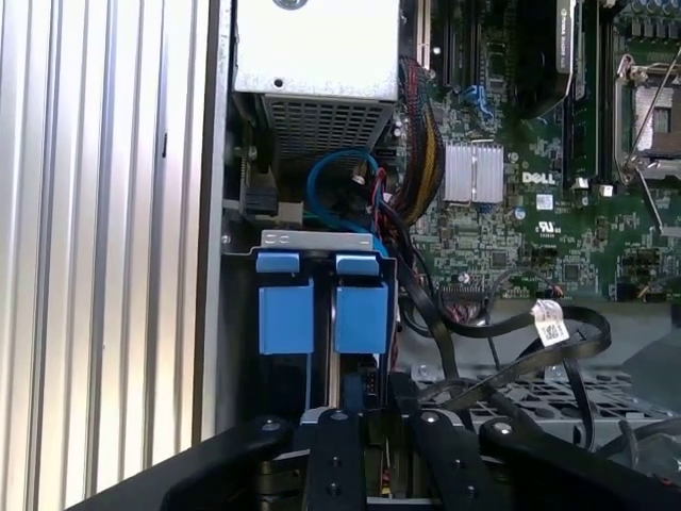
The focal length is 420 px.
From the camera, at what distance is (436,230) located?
0.308 m

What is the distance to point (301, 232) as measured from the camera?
6.55 inches

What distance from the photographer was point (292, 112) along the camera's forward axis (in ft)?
0.568

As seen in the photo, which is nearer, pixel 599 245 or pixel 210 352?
pixel 210 352

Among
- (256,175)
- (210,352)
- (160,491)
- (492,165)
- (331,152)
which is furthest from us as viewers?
(492,165)

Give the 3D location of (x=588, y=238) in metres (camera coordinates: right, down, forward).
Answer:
(0.189, -0.017, 0.319)

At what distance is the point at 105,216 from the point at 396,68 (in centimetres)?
24.9

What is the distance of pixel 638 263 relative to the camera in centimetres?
32.1

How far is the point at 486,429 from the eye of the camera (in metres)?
0.100

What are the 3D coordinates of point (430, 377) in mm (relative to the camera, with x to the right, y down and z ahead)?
(67, 88, 317)

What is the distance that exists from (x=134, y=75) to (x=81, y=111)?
48mm

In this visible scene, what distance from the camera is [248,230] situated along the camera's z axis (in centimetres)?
19.0

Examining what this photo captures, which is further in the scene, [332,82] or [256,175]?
[256,175]

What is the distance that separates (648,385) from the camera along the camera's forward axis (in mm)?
269

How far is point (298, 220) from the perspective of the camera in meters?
0.220

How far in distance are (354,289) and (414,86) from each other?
13.0 centimetres

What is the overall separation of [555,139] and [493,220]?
8.0 centimetres

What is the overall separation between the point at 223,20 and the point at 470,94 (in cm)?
20.8

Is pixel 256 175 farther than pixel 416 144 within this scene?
No

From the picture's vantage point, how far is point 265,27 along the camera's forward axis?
0.157 metres

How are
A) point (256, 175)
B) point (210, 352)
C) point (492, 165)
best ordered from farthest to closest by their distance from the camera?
point (492, 165), point (256, 175), point (210, 352)

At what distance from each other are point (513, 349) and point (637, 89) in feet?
0.733

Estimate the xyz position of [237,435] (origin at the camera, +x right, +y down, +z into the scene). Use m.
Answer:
(-0.025, 0.042, 0.101)
